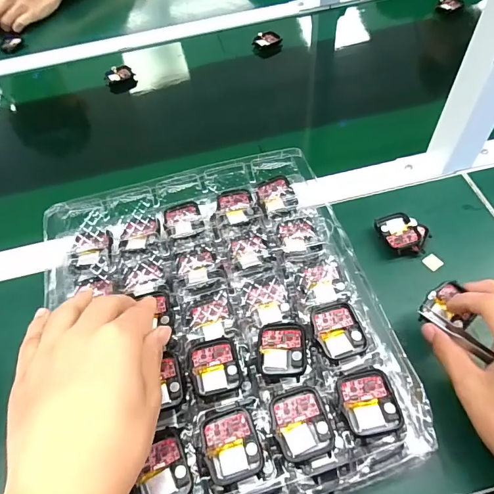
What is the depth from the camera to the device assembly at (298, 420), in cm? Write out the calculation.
Edge pixels: (287, 392), (312, 458)
Physical size parallel to the image plane ≈ 4.9 cm
Size in the image = √((312 − 287)² + (458 − 392)²) = 71 px
Focal length ≈ 390 px
Depth = focal length × physical size / size in the image = 390 × 4.9 / 71 = 26.9 cm
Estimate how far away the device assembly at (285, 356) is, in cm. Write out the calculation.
Edge pixels: (276, 323), (276, 382)
Physical size parallel to the image plane ≈ 4.5 cm
Size in the image = 382 − 323 = 59 px
Depth = focal length × physical size / size in the image = 390 × 4.5 / 59 = 29.7 cm
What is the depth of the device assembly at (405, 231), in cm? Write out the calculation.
Edge pixels: (375, 230), (429, 230)
Physical size parallel to the image plane ≈ 5.7 cm
Size in the image = 429 − 375 = 54 px
Depth = focal length × physical size / size in the image = 390 × 5.7 / 54 = 41.2 cm
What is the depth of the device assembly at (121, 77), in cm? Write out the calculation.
Edge pixels: (106, 84), (135, 74)
Physical size parallel to the image plane ≈ 5.1 cm
Size in the image = √((135 − 106)² + (84 − 74)²) = 31 px
Depth = focal length × physical size / size in the image = 390 × 5.1 / 31 = 64.2 cm
